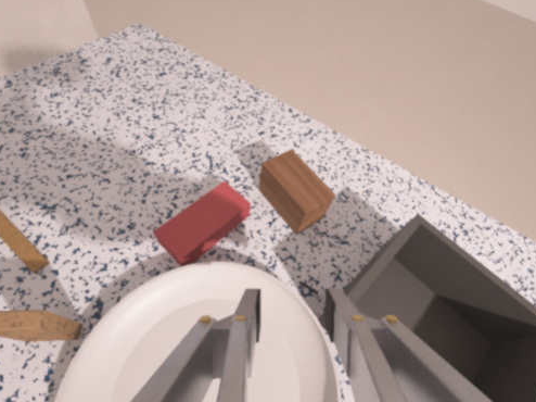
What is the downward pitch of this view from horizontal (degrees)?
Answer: ~56 degrees
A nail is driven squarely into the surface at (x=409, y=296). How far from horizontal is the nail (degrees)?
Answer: ~90 degrees
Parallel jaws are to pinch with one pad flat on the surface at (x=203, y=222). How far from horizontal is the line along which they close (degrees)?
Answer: ~90 degrees
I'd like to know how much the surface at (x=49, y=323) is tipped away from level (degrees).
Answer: ~90 degrees
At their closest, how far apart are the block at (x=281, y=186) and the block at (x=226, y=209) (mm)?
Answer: ~28 mm
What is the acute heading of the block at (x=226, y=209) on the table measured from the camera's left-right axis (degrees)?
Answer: ~47 degrees
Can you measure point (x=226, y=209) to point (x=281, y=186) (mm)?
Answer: ~58 mm
